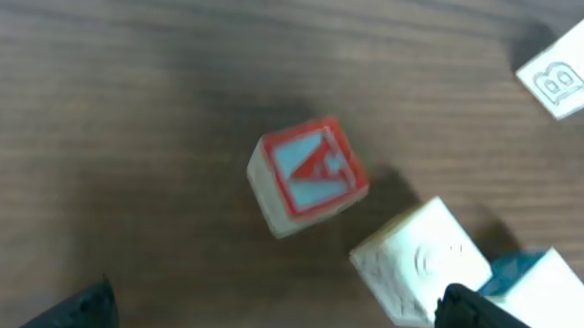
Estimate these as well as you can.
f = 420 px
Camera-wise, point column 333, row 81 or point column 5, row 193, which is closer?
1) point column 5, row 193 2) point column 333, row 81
1) point column 5, row 193
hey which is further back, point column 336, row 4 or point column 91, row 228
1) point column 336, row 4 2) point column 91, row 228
1) point column 336, row 4
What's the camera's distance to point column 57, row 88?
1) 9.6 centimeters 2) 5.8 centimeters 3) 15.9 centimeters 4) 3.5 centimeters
3) 15.9 centimeters
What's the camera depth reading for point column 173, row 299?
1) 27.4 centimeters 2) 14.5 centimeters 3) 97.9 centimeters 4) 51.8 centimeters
2) 14.5 centimeters
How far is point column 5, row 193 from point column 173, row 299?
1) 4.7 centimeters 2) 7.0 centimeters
2) 7.0 centimeters
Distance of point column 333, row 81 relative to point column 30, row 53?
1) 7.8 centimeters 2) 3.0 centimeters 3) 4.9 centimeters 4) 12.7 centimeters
4) 12.7 centimeters
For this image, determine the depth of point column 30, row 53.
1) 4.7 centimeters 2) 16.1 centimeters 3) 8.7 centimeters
2) 16.1 centimeters
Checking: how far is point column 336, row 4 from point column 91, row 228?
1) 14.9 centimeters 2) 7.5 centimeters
1) 14.9 centimeters
